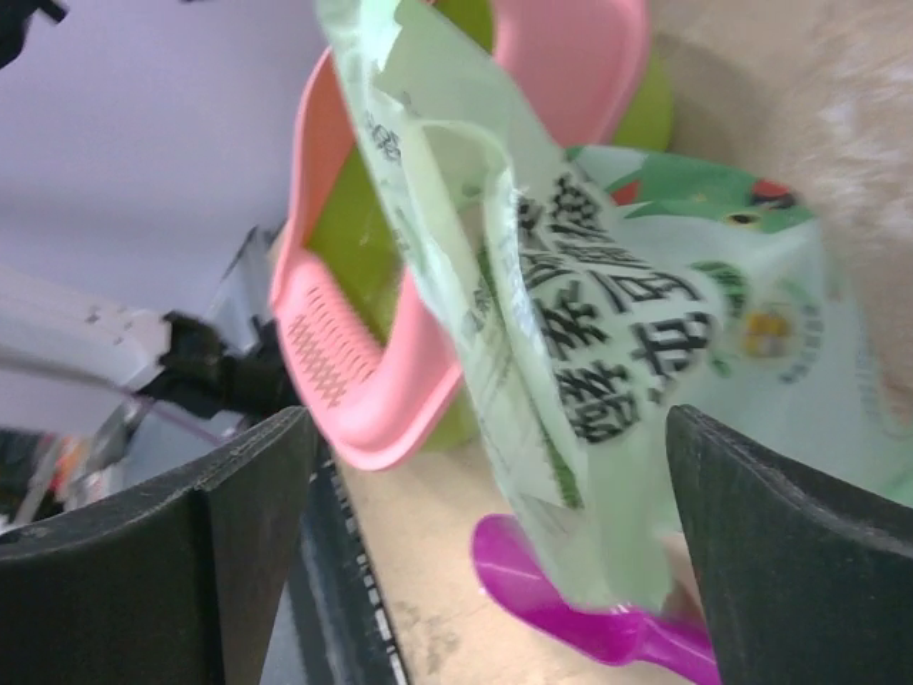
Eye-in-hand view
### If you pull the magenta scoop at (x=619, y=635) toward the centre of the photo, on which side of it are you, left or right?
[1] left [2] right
[1] left

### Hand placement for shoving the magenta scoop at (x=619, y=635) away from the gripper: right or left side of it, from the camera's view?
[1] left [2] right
[1] left

